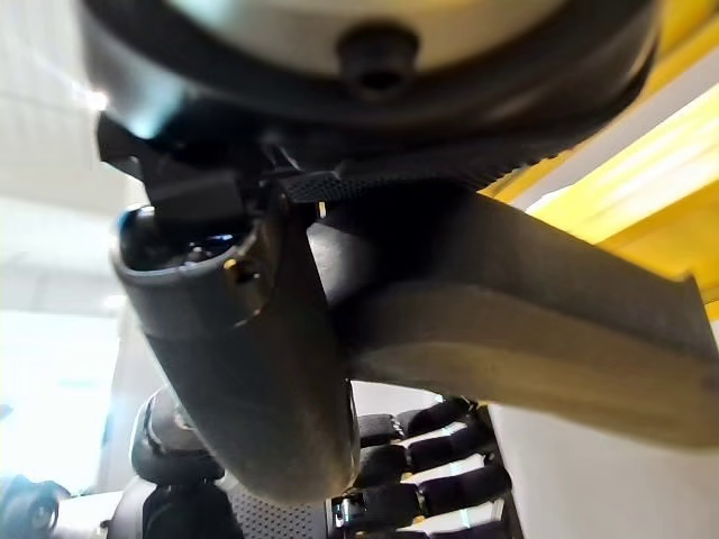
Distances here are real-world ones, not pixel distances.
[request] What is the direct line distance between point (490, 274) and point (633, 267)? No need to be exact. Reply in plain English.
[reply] 61 mm
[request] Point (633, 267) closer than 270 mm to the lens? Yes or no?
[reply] yes
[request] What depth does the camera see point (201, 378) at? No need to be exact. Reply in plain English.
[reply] Roughly 75 mm.
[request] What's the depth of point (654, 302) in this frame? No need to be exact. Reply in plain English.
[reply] 108 mm from the camera.
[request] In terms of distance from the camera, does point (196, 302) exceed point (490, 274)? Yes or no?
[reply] no
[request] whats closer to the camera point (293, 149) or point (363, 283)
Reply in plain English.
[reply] It looks like point (293, 149) is nearer.
